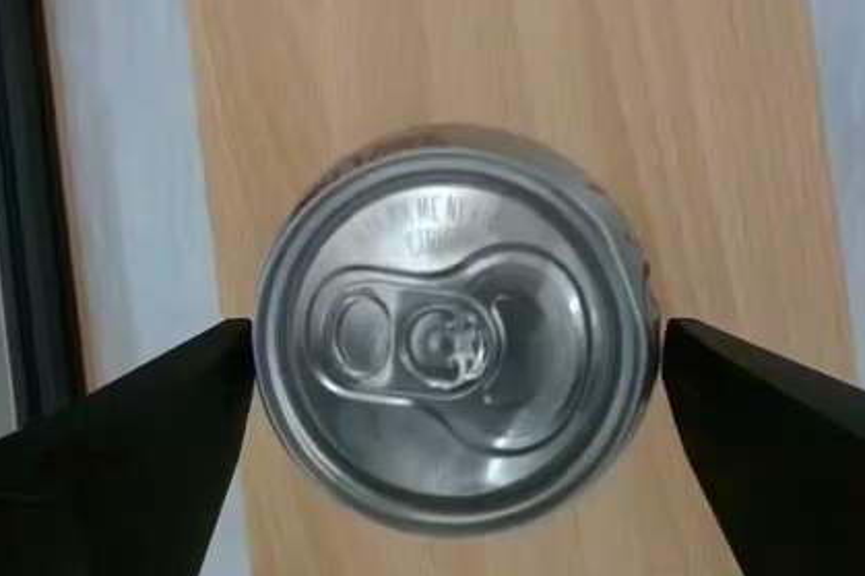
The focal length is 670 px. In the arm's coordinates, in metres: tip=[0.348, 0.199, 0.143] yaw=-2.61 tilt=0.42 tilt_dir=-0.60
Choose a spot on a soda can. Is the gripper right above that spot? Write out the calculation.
Soda can: at (453, 331)
Going straight down, the gripper lands at: (453, 346)
Error right in the image ≈ 0.002 m
Error up in the image ≈ 0.005 m
Image right, in the arm's axes = (cos(yaw), sin(yaw)) = (cos(-2.61), sin(-2.61)) = (-0.862, -0.507)
Image up, in the arm's axes = (-sin(yaw), cos(yaw)) = (0.507, -0.862)
Move = error right × image right + error up × image up = 0.002 × (-0.862, -0.507) + 0.005 × (0.507, -0.862) = (0.001, -0.005) m
New position = tip + move = (0.348, 0.199) + (0.001, -0.005) = (0.349, 0.194) m
Distance to move = √(0.001² + (-0.005)²) = 0.005 m
Lined up (within 0.02 m)? 0.005 < 0.02, so yes
